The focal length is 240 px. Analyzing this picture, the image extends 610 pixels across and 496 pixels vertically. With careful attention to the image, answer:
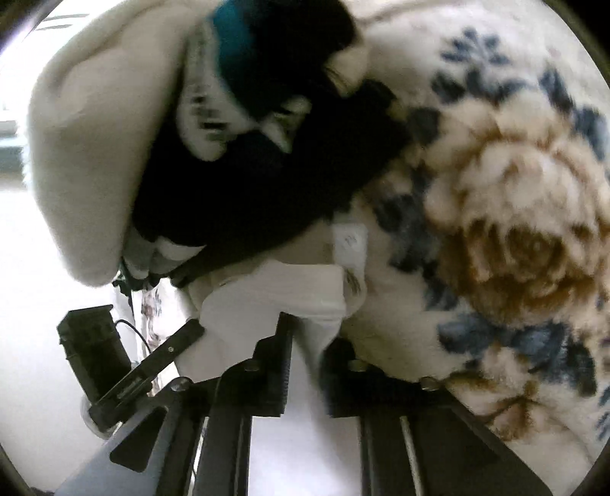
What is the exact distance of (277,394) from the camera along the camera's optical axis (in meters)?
0.074

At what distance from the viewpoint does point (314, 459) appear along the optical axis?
11.8cm

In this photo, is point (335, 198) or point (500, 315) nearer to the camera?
point (500, 315)

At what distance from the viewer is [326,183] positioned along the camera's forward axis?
0.125 metres

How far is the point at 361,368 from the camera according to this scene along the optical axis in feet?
0.273

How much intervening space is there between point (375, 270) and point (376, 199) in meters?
0.040

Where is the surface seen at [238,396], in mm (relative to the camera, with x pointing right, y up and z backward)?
(-22, -46, -67)

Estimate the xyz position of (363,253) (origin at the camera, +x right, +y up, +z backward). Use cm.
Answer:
(3.5, 0.5, -13.0)

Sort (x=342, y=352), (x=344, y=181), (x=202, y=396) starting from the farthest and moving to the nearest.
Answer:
1. (x=344, y=181)
2. (x=342, y=352)
3. (x=202, y=396)

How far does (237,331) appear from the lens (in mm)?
163

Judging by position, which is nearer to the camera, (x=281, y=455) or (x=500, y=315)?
(x=500, y=315)

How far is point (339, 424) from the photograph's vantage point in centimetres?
11.5

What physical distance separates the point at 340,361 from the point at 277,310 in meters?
0.066

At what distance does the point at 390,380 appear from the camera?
0.249 ft

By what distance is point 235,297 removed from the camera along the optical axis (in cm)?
16.0

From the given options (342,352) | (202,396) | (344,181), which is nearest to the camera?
(202,396)

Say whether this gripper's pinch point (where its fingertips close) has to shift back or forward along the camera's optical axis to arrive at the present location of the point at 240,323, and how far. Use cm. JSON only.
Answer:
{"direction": "forward", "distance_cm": 3.3}

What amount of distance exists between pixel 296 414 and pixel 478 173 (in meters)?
0.174

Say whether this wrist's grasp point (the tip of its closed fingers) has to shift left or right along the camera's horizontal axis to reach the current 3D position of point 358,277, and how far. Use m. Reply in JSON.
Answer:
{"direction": "right", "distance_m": 0.031}

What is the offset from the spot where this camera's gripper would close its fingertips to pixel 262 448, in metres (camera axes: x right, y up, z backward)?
(-0.033, -0.112, -0.010)

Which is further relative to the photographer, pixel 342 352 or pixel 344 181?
pixel 344 181

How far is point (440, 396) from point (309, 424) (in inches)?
3.72

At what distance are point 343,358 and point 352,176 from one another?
0.095 metres

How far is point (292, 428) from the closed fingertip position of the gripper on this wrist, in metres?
0.078

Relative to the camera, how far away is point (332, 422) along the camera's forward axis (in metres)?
0.117

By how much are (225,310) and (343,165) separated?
0.131 metres

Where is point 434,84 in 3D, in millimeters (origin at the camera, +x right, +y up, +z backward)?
(82, 110, -96)
